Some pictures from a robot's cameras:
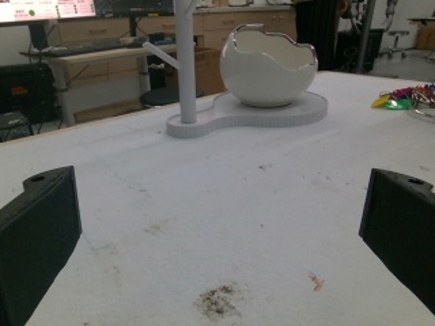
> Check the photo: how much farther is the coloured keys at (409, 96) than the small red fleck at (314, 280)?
about 29.7 cm
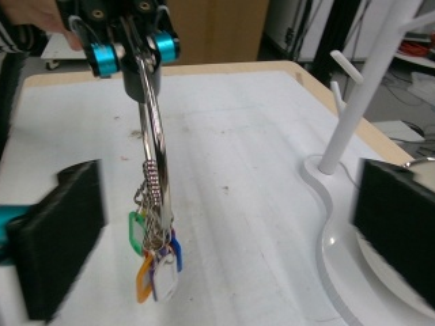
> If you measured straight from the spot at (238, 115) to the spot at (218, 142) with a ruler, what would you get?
about 8.9 cm
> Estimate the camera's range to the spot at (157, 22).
about 17.1 cm
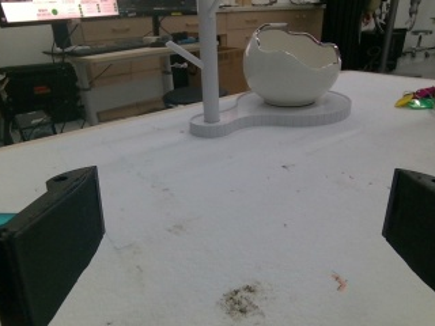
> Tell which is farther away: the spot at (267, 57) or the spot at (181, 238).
the spot at (267, 57)
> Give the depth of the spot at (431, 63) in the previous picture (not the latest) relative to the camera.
about 248.7 cm
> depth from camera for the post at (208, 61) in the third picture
about 34.6 cm
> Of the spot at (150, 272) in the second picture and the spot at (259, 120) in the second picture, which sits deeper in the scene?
the spot at (259, 120) in the second picture
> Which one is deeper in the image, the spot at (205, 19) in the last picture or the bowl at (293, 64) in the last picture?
the bowl at (293, 64) in the last picture
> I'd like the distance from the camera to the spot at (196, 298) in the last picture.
about 16.0 cm
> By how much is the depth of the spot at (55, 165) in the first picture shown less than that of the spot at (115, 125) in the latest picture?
12.2 cm
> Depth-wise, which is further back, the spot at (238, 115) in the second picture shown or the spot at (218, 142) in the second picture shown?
the spot at (238, 115) in the second picture shown
